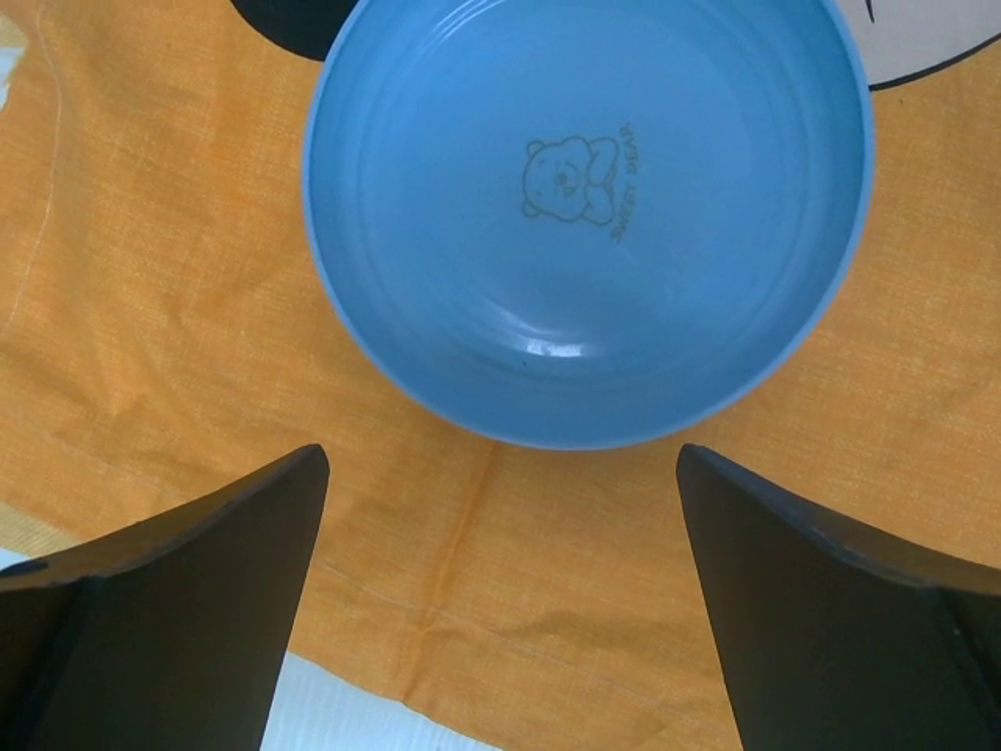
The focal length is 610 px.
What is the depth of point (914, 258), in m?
0.220
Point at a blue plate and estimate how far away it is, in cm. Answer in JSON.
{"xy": [585, 210], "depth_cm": 23.6}
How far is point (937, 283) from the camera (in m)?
0.219
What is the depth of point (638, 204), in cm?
23.2
